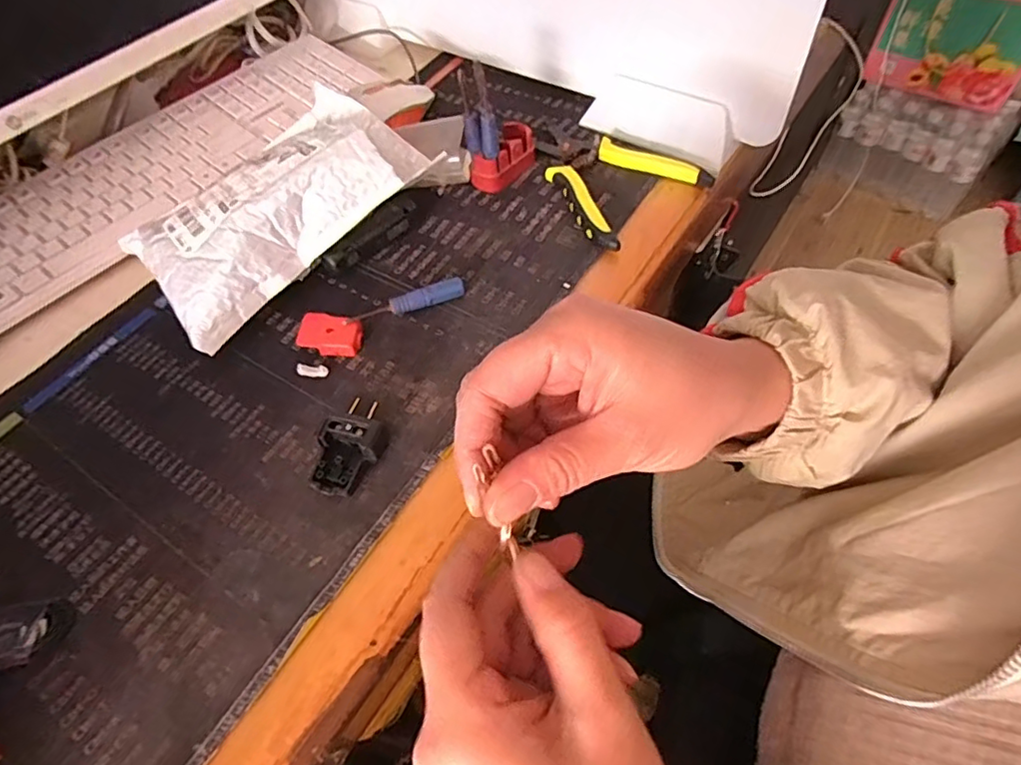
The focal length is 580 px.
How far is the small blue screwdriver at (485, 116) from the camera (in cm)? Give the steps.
Edge pixels: (479, 62), (490, 159)
True size across the line of sight ≈ 7.6 cm
Apparent size = √((490 - 479)² + (159 - 62)²) = 98 px
Distance from the camera = focal length × true size / apparent size = 580 × 7.6 / 98 = 45.0 cm
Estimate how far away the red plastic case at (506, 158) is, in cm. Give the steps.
Edge pixels: (531, 128), (475, 189)
True size across the line of sight ≈ 6.9 cm
Apparent size = √((531 - 475)² + (189 - 128)²) = 83 px
Distance from the camera = focal length × true size / apparent size = 580 × 6.9 / 83 = 48.2 cm
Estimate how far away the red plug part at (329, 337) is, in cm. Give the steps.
Edge pixels: (297, 329), (362, 342)
True size across the line of sight ≈ 4.6 cm
Apparent size = √((362 - 297)² + (342 - 329)²) = 66 px
Distance from the camera = focal length × true size / apparent size = 580 × 4.6 / 66 = 40.4 cm
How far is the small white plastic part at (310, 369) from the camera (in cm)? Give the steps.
Edge pixels: (295, 369), (329, 372)
True size across the line of sight ≈ 2.3 cm
Apparent size = √((329 - 295)² + (372 - 369)²) = 34 px
Distance from the camera = focal length × true size / apparent size = 580 × 2.3 / 34 = 39.2 cm
